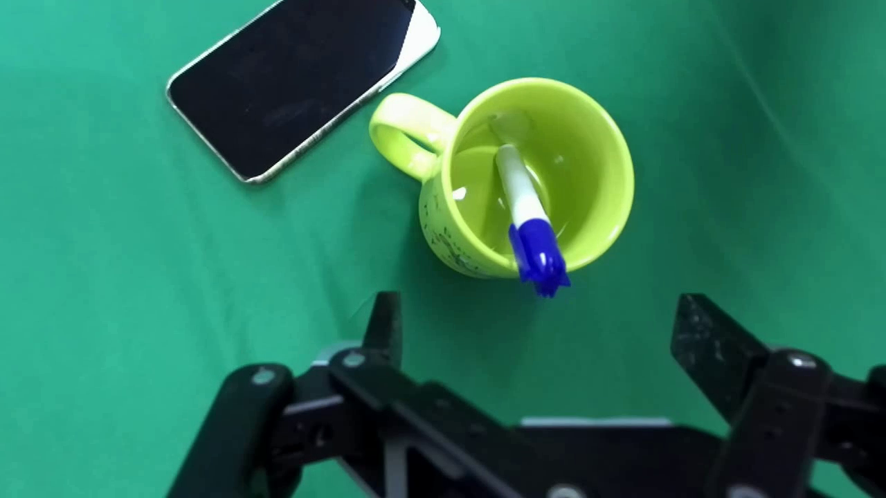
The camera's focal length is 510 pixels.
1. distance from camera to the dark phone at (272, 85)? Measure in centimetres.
28.5 centimetres
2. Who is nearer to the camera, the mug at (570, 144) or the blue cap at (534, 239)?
the blue cap
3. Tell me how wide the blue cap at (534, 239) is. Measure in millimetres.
17 millimetres
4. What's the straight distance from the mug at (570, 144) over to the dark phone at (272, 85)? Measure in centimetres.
16.8 centimetres
